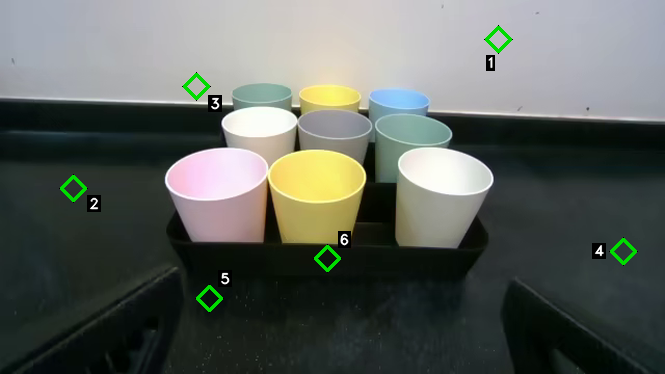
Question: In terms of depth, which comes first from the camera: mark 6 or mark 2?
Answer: Mark 6.

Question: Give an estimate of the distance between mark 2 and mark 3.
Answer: 19.8 centimeters.

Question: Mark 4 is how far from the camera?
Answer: 32.2 centimeters.

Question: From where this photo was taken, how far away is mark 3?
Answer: 46.6 centimeters.

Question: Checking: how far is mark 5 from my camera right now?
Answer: 25.9 centimeters.

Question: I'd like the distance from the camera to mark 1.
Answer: 43.5 centimeters.

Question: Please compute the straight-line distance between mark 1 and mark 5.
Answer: 45.5 centimeters.

